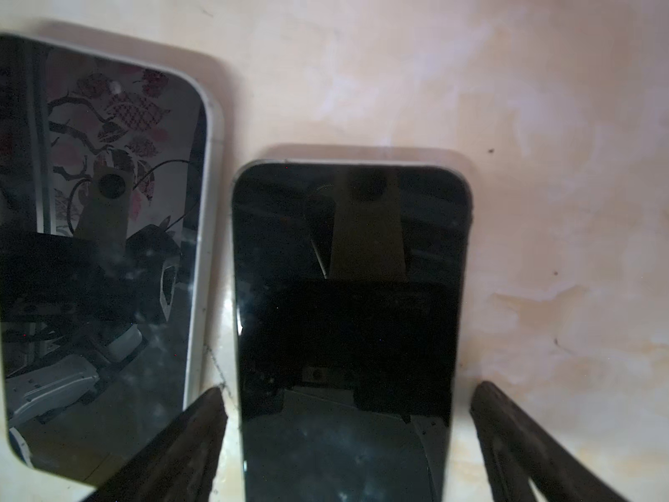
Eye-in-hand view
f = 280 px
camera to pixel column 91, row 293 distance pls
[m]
0.098

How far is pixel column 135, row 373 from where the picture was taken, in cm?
10.3

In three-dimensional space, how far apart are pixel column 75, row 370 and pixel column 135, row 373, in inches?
0.9

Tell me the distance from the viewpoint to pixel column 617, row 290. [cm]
8.2

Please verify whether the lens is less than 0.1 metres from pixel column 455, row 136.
Yes.

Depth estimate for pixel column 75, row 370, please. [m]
0.107

